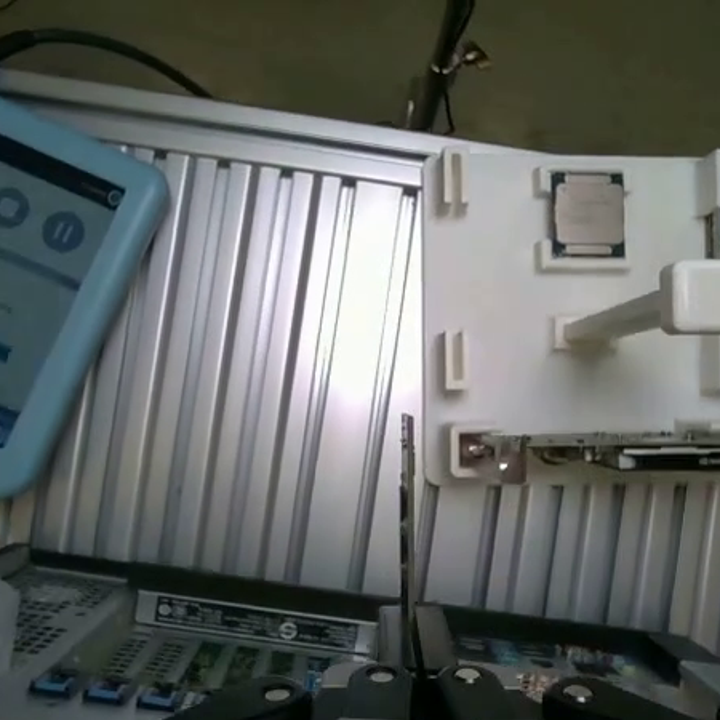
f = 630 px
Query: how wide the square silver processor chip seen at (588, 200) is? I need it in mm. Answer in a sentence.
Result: Edge to edge, the square silver processor chip seen at (588, 200) spans 43 millimetres.
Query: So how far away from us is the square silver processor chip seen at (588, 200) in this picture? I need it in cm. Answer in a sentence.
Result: From where the picture was taken, the square silver processor chip seen at (588, 200) is about 38.3 centimetres away.
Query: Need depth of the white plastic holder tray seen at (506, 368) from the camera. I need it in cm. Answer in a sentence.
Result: Looking through the camera, the white plastic holder tray seen at (506, 368) is about 39.2 centimetres away.
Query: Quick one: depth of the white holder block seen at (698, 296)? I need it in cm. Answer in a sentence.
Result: Measured from the camera, the white holder block seen at (698, 296) is 25.1 centimetres away.
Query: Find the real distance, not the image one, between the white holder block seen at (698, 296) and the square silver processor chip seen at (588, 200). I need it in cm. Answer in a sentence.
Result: The square silver processor chip seen at (588, 200) lies at a distance from the white holder block seen at (698, 296) of about 15.4 centimetres.
